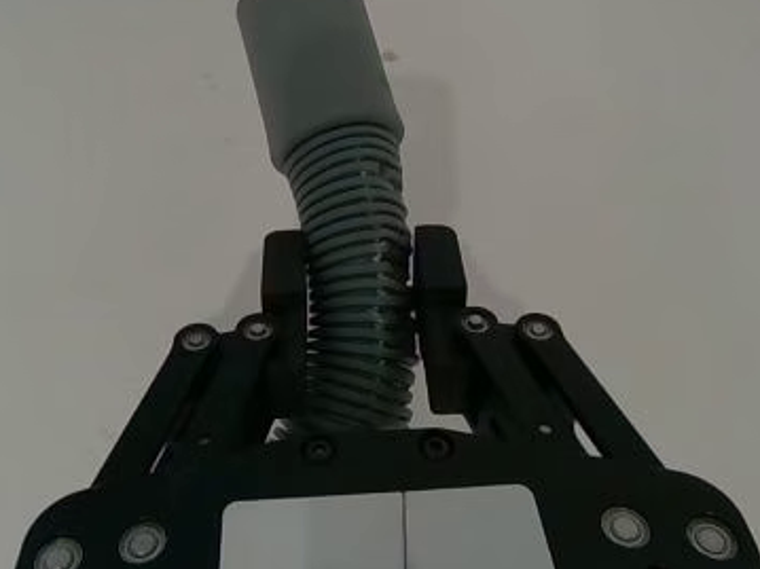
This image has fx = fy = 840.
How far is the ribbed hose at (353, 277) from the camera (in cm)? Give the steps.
True size ≈ 1.9 cm
Opposite edges: (310, 278), (408, 276)
Size in pixels = √((408 − 310)² + (278 − 276)²) = 98 px
Distance = focal length × true size ÷ size in pixels = 840 × 1.9 ÷ 98 = 16.3 cm
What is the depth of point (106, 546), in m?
0.10
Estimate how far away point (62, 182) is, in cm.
24.6
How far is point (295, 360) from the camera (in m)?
0.15
